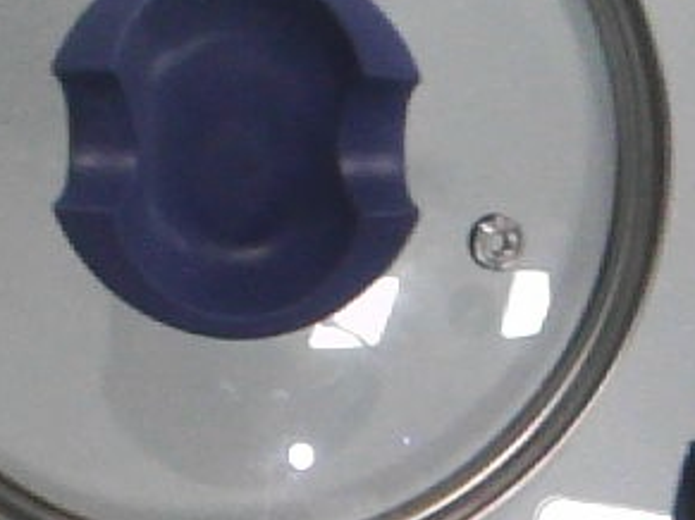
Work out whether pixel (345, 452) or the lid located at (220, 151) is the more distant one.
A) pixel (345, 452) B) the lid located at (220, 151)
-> A) pixel (345, 452)
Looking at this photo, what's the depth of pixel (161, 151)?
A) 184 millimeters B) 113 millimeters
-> A) 184 millimeters
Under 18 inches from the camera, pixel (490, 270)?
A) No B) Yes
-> B) Yes
